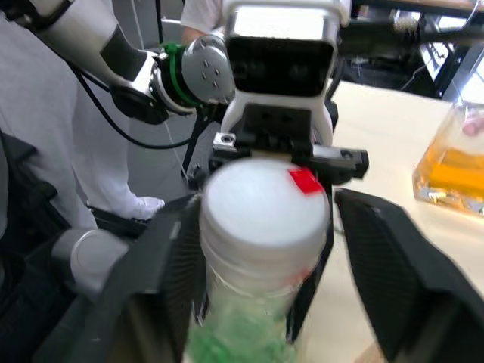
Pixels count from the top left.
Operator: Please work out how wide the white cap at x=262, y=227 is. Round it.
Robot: The breadth of the white cap at x=262, y=227 is about 4 centimetres.
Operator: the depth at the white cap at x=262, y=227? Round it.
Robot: Seen from the camera, the white cap at x=262, y=227 lies at a depth of 8 centimetres.
